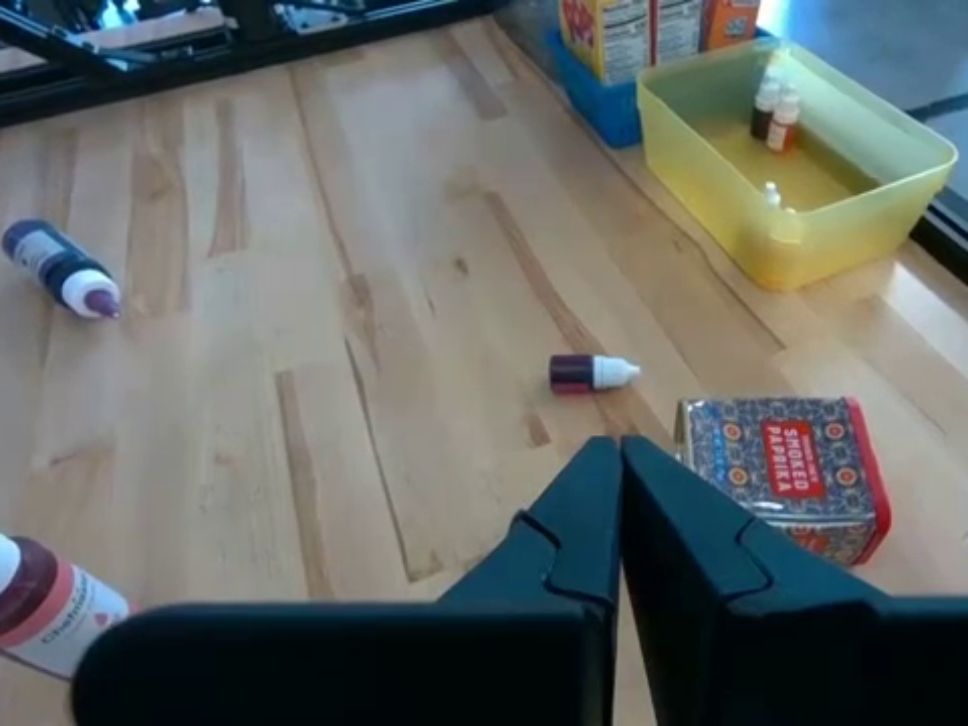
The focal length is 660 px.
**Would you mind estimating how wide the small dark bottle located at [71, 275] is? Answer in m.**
Around 0.031 meters, I'd say.

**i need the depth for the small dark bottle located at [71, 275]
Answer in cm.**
About 39.8 centimeters.

